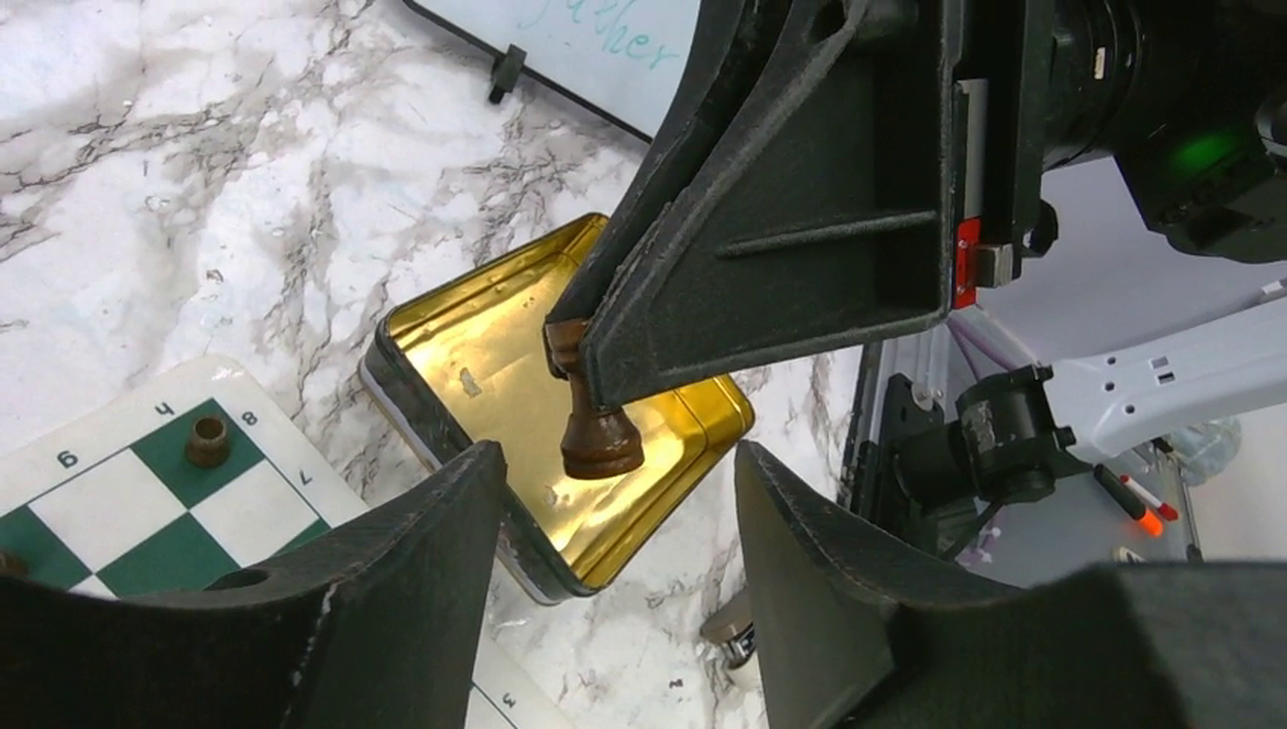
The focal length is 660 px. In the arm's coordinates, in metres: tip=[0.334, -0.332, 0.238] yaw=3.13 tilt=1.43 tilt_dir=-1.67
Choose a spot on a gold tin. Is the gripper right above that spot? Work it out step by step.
Gold tin: at (457, 378)
Where the gripper would land: (394, 613)
Offset right in the picture ≈ 0.010 m
Offset up in the picture ≈ 0.127 m
Picture right, in the arm's axes = (cos(yaw), sin(yaw)) = (cos(3.13), sin(3.13)) = (-1.000, 0.012)
Picture up, in the arm's axes = (-sin(yaw), cos(yaw)) = (-0.012, -1.000)
Move = offset right · picture right + offset up · picture up = 0.010 · (-1.000, 0.012) + 0.127 · (-0.012, -1.000) = (-0.012, -0.127) m
Goal = tip + move = (0.334, -0.332) + (-0.012, -0.127) = (0.322, -0.459) m
Distance to move = √((-0.012)² + (-0.127)²) = 0.128 m
Lined up (within 0.02 m)? 0.128 ≥ 0.02, so no
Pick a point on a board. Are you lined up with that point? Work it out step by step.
Board: at (126, 523)
Where the gripper would land: (394, 613)
Offset right in the picture ≈ -0.112 m
Offset up in the picture ≈ 0.025 m
Picture right, in the arm's axes = (cos(yaw), sin(yaw)) = (cos(3.13), sin(3.13)) = (-1.000, 0.012)
Picture up, in the arm's axes = (-sin(yaw), cos(yaw)) = (-0.012, -1.000)
Move = offset right · picture right + offset up · picture up = -0.112 · (-1.000, 0.012) + 0.025 · (-0.012, -1.000) = (0.112, -0.026) m
Goal = tip + move = (0.334, -0.332) + (0.112, -0.026) = (0.446, -0.358) m
Distance to move = √(0.112² + (-0.026)²) = 0.115 m
Lined up (within 0.02 m)? 0.115 ≥ 0.02, so no
